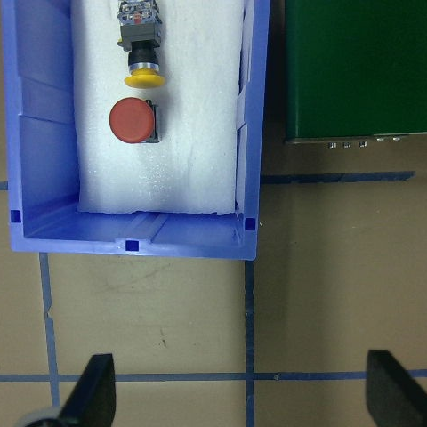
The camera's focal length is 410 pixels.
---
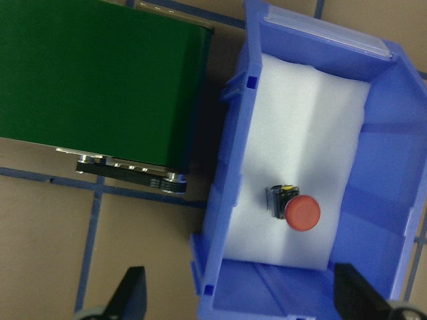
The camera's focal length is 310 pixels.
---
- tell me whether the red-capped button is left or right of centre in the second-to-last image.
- left
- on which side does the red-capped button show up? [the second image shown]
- right
